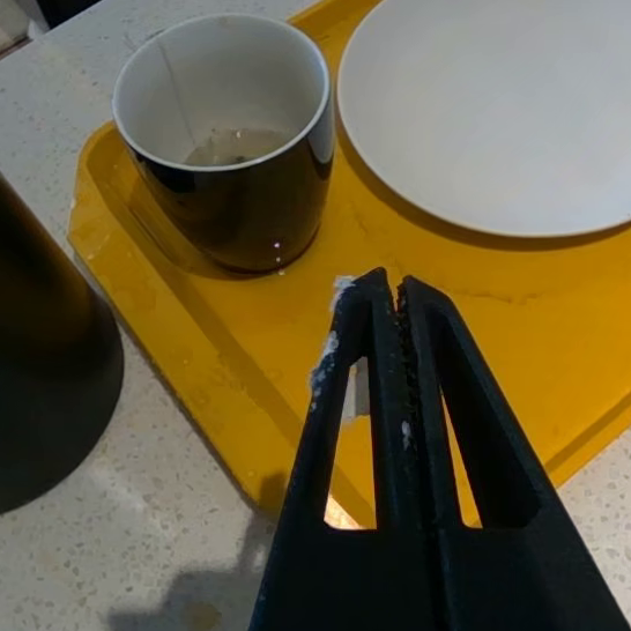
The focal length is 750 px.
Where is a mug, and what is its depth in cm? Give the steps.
Pixel: (223, 91)
Endpoints: (184, 22), (302, 252)
Span in pixels = √((302 − 184)² + (252 − 22)²) = 259 px
Real span ≈ 11.4 cm
Distance = focal length × real span ÷ span in pixels = 750 × 11.4 ÷ 259 = 33.0 cm
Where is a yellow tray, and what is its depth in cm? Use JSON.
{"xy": [598, 313], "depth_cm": 35.4}
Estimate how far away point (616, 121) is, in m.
0.40
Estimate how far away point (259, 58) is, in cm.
33.2
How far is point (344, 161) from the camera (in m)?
0.40
